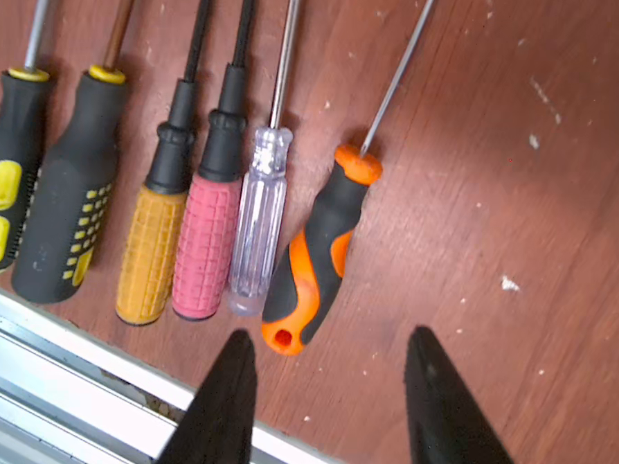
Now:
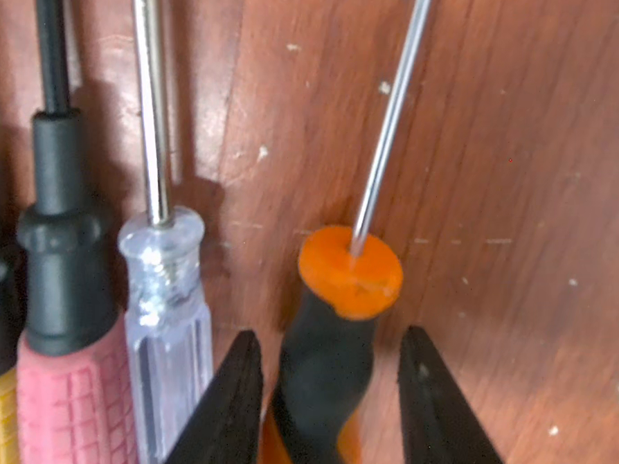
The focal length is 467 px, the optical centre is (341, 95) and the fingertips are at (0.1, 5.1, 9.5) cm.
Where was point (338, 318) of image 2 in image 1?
[349, 179]
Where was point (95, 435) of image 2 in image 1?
[221, 230]
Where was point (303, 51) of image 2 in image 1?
[355, 58]
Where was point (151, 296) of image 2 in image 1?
[263, 164]
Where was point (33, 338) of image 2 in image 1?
[203, 170]
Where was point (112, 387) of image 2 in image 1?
[233, 209]
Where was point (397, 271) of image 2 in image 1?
[382, 170]
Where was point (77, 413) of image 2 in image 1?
[217, 214]
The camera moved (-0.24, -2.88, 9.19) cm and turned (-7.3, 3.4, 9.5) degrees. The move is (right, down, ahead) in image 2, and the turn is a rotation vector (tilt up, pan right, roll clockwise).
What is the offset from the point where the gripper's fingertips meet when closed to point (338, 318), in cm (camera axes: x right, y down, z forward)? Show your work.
In image 1: (349, 179)
Lens distortion: small
Corrected for the turn = (349, 179) rotated by (7.3, -3.4, -9.5) degrees = (330, 119)
Shift in y = 119 − 318 = -199 px
Pixels from centre = 119 − 95 = 24 px
Depth = (focal length × move down − pixels from centre × move ahead) / shift = (467 × (-2.88) − 24 × 9.19) / (-199) = (-1344.96 − 220.56) / (-199) = -1565.52 / (-199) = 7.9 cm
Right of the camera ≈ 0.0 cm
Down from the camera ≈ 3.5 cm
Offset = (right, down, depth) − fingertips = (0.0, 3.5, 7.9) − (0.1, 5.1, 9.5) = (-0.1, -1.6, -1.6) cm
Between the fingers? no
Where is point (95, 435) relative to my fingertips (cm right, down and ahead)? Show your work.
In image 1: (221, 230)
Lens distortion: small
Corrected for the turn = (221, 230) rotated by (7.3, -3.4, -9.5) degrees = (214, 189)
Shift in y = 189 − 435 = -246 px
Pixels from centre = 189 − 95 = 94 px
Depth = (focal length × move down − pixels from centre × move ahead) / shift = (467 × (-2.88) − 94 × 9.19) / (-246) = (-1344.96 − 863.86) / (-246) = -2208.82 / (-246) = 9.0 cm
Right of the camera ≈ -4.7 cm
Down from the camera ≈ 6.1 cm
Offset = (right, down, depth) − fingertips = (-4.7, 6.1, 9.0) − (0.1, 5.1, 9.5) = (-4.8, 1.0, -0.5) cm
Between the fingers? maybe
